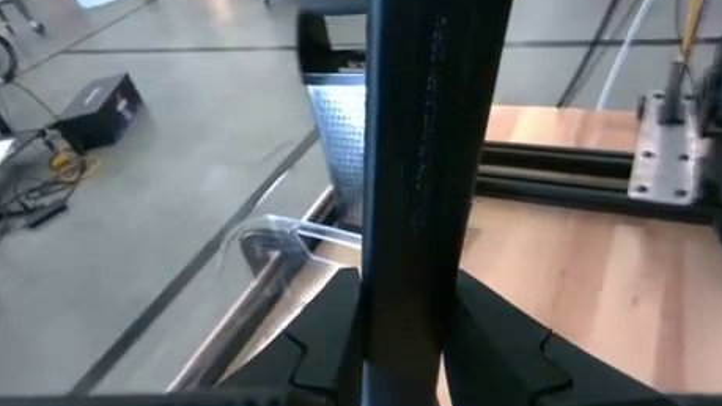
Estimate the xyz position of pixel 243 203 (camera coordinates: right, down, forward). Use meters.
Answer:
(-0.501, 0.003, 2.159)

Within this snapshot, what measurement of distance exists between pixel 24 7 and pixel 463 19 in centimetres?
698.6

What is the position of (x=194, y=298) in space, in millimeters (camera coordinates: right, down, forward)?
(-587, 334, 1784)

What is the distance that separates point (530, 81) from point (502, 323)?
252.4 centimetres

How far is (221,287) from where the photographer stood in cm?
179.6

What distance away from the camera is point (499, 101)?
2.32m

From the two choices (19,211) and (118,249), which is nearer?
(118,249)

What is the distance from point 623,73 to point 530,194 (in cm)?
210.4

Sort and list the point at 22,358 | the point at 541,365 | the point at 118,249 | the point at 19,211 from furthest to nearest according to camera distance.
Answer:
the point at 19,211 → the point at 118,249 → the point at 22,358 → the point at 541,365

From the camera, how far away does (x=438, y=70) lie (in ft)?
0.23

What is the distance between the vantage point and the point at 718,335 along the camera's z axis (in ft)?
1.19

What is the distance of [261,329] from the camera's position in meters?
0.47

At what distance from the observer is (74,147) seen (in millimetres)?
2925

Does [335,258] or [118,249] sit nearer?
[335,258]

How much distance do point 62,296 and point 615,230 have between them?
2076 mm

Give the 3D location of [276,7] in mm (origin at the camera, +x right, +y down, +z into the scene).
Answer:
(-692, -1592, 4116)

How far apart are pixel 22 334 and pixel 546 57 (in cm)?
258.4

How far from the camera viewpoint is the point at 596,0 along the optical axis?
289.8 centimetres

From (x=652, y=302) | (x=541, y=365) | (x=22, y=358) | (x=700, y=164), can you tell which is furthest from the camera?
(x=22, y=358)

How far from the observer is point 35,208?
2514 millimetres

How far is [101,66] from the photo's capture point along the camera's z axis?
3979mm

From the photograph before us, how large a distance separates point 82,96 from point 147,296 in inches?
69.44

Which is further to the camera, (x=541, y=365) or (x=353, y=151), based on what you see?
(x=353, y=151)
